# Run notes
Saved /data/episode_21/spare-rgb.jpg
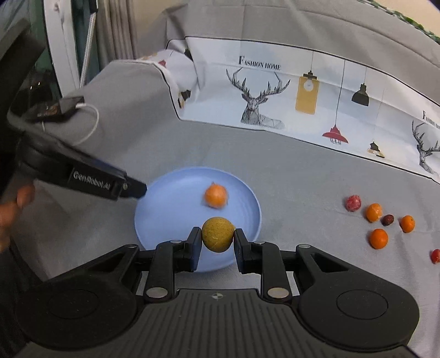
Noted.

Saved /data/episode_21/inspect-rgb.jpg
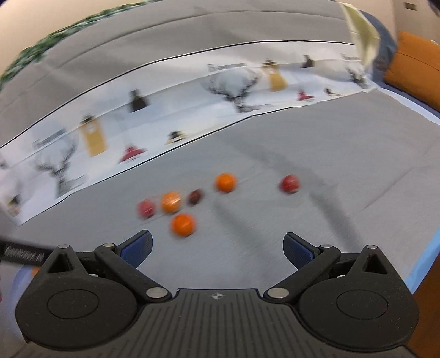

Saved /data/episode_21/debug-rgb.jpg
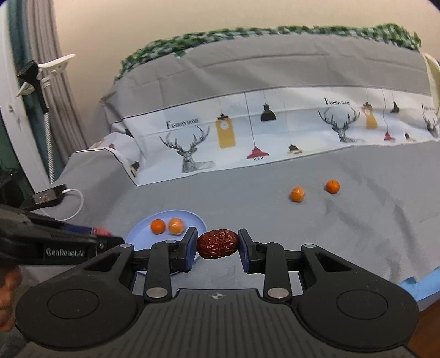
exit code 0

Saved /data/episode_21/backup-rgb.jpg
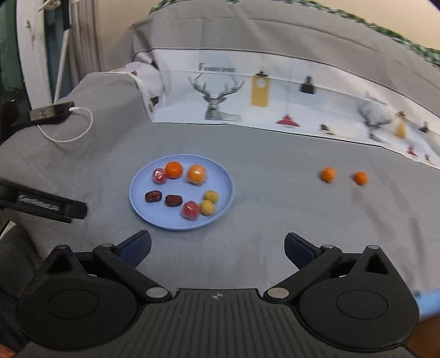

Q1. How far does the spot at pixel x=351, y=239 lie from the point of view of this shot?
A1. 32.3 cm

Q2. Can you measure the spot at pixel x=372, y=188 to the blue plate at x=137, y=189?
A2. 56.7 cm

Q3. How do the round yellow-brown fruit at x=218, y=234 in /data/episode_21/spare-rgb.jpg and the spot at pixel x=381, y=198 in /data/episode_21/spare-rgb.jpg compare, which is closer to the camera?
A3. The round yellow-brown fruit at x=218, y=234 in /data/episode_21/spare-rgb.jpg

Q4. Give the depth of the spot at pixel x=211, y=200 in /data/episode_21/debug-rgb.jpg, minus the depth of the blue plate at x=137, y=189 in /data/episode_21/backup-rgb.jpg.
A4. 18.6 cm

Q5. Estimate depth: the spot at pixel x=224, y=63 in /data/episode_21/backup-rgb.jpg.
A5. 62.4 cm

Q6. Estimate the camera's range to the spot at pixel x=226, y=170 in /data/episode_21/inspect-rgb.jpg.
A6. 42.1 cm

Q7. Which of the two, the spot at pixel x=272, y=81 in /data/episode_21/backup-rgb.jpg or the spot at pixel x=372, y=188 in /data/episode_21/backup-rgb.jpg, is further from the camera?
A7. The spot at pixel x=272, y=81 in /data/episode_21/backup-rgb.jpg

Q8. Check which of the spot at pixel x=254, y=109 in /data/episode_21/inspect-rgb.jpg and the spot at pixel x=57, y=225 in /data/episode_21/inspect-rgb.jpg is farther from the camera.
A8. The spot at pixel x=254, y=109 in /data/episode_21/inspect-rgb.jpg

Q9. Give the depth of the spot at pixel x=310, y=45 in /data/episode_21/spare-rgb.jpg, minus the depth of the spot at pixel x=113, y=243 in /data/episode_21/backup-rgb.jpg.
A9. 14.0 cm

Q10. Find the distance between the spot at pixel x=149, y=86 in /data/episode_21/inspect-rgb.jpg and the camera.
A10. 52.5 cm

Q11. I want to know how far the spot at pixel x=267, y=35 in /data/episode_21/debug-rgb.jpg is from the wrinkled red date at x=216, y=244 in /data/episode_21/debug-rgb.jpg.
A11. 84.0 cm

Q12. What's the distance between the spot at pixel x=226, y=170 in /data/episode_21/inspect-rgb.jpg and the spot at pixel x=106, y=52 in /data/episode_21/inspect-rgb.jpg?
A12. 50.0 cm

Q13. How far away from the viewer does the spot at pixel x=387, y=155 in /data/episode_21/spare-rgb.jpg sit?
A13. 45.0 cm

